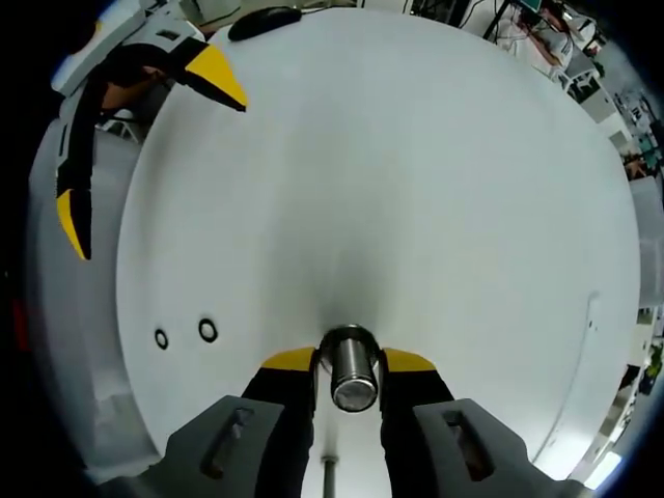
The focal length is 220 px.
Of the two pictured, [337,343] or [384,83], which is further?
[384,83]

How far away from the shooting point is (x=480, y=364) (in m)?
0.13

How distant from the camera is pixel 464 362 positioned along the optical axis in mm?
133

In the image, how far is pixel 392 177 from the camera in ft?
0.48

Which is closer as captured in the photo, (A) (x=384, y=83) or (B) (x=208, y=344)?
(B) (x=208, y=344)

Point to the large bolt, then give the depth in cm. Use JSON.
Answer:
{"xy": [354, 379], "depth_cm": 7.2}

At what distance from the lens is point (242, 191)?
0.15 metres

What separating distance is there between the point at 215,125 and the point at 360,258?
0.18 meters

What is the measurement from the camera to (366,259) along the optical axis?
0.14 metres

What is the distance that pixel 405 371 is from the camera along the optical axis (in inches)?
3.03

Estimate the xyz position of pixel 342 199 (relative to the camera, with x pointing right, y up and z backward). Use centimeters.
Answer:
(0.2, 3.6, -14.5)

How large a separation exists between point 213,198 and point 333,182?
0.09 metres

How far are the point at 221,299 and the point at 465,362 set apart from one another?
18.7 centimetres

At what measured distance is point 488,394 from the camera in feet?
0.42

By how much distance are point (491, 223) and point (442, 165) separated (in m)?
0.06

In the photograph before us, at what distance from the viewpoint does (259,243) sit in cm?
14.3

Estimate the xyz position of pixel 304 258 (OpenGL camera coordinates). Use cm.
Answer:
(-2.3, -0.3, -14.2)
